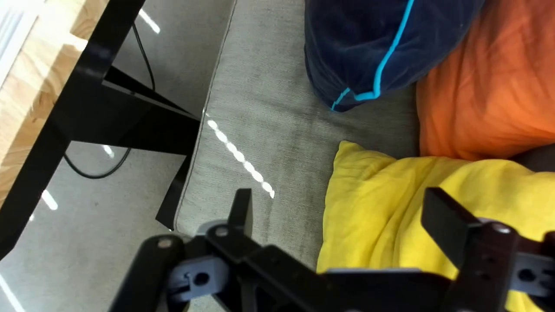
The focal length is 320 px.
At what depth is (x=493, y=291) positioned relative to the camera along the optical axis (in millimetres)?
78

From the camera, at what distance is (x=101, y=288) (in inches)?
47.06

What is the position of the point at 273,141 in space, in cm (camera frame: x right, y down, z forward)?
(-1.1, -3.4, 61.5)

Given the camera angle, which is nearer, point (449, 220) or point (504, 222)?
point (449, 220)

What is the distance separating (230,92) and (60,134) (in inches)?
11.91

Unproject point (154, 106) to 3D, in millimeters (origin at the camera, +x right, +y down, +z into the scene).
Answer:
(-247, -102, 628)

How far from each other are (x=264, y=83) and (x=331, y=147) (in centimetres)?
18.1

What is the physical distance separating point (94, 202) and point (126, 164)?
197 millimetres

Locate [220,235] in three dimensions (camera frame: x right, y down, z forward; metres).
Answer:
(-0.021, 0.027, 0.112)

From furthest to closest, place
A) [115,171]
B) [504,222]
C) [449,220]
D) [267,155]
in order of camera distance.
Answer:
[115,171] → [267,155] → [504,222] → [449,220]

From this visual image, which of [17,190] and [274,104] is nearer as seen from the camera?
[17,190]

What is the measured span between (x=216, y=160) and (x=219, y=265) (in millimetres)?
546

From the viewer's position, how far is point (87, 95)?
1.497 ft

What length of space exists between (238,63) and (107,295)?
105.6 cm

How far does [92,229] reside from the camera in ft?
3.929

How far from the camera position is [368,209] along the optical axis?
1.496 ft

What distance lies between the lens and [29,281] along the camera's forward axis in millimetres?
1257

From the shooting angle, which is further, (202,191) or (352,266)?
(202,191)

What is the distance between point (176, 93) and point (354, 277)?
1095 millimetres

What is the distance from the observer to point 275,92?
61.8cm

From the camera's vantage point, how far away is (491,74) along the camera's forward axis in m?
0.365

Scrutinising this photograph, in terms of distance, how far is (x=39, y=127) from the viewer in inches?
16.27

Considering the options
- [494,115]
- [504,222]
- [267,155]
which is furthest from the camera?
[267,155]
